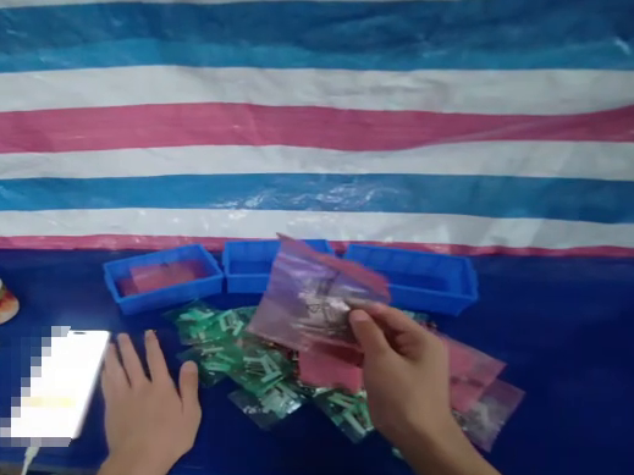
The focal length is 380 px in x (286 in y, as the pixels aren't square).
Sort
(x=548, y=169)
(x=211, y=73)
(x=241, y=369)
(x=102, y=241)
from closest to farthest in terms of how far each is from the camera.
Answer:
(x=241, y=369), (x=211, y=73), (x=102, y=241), (x=548, y=169)

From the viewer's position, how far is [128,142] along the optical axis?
1.629 feet

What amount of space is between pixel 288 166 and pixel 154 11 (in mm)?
293

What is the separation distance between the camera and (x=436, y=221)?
664 millimetres

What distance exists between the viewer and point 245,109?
1.671 feet

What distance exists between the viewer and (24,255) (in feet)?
1.816

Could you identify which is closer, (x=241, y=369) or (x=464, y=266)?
(x=241, y=369)

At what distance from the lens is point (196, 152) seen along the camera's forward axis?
541mm

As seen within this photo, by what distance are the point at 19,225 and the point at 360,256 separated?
1.736 feet

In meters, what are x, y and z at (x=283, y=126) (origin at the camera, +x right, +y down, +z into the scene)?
(-0.048, -0.189, 0.530)

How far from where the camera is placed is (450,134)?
555mm

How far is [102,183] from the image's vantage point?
20.72 inches

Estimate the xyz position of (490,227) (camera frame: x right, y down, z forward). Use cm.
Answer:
(23.3, -1.4, 67.2)

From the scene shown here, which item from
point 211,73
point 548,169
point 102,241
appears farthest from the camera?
point 548,169

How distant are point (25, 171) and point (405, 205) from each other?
567 mm

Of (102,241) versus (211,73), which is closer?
(211,73)

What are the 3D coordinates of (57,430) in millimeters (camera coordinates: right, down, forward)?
(-230, 235, 282)

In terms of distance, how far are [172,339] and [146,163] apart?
0.334 meters

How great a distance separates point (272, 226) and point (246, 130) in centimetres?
19.5

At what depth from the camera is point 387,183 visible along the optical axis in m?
0.636

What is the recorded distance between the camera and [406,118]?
1.730 ft

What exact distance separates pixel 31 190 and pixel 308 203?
1.405ft
